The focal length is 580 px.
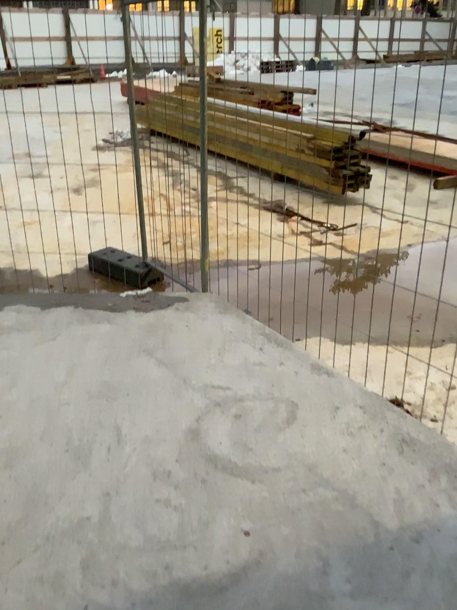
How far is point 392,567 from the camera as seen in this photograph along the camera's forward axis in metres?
1.68

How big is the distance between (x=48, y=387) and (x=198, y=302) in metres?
1.20

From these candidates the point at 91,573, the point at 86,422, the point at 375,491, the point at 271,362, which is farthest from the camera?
the point at 271,362

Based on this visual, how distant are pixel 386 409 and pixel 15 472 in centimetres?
150

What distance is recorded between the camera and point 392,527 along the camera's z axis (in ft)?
5.99

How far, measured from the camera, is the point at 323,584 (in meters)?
1.63

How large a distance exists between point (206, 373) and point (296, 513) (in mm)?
1026

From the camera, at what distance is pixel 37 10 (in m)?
3.13

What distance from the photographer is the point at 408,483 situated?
201cm

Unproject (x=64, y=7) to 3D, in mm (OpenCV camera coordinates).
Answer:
(-892, -1615, 3142)

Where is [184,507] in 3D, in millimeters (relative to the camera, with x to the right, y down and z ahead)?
(-148, 682, 1943)

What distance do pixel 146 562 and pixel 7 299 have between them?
254cm

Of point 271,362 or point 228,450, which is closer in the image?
point 228,450

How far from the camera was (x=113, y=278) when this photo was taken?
12.6ft

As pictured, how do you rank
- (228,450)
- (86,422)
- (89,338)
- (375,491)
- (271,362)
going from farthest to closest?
(89,338) → (271,362) → (86,422) → (228,450) → (375,491)

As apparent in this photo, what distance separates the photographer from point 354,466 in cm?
210

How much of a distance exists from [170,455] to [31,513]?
1.76ft

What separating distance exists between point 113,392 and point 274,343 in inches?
35.7

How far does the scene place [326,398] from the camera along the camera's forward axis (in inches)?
100

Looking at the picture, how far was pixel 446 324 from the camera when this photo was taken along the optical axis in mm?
3577

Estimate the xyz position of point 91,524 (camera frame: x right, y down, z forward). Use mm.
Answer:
(-449, 718, 1888)

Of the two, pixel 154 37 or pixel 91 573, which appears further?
pixel 154 37
